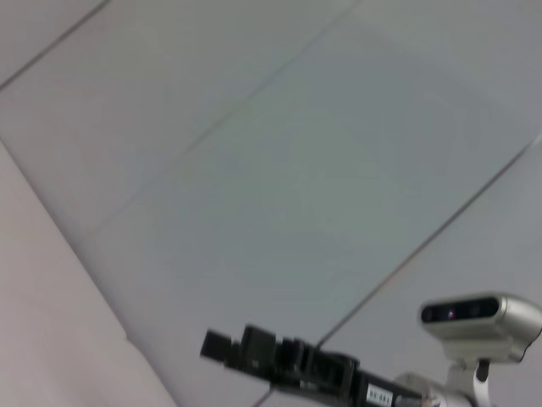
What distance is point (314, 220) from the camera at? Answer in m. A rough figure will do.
Point (314, 220) sits about 0.74 m away.
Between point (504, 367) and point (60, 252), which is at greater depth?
Point (60, 252) is more distant.
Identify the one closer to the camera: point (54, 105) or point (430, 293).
Point (430, 293) sits closer.
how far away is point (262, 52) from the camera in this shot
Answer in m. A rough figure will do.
Estimated at 0.89 m.
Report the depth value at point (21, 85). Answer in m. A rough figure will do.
Around 0.98 m.
